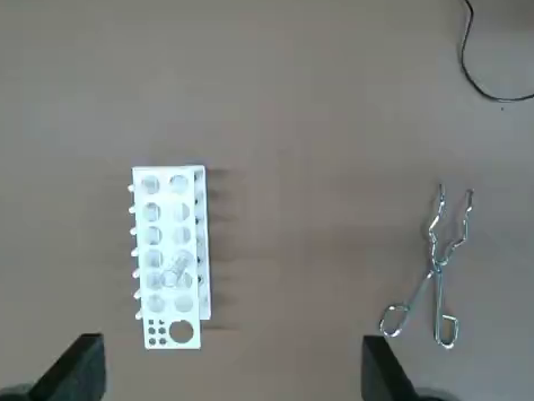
Would the gripper have to move left or right to meet the white plastic tube rack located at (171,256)? Going by the photo, left.
How far forward, along the gripper's axis, is the white plastic tube rack from the tips of the jaws? (Unit: centimetres) I'd say 36.3 cm.
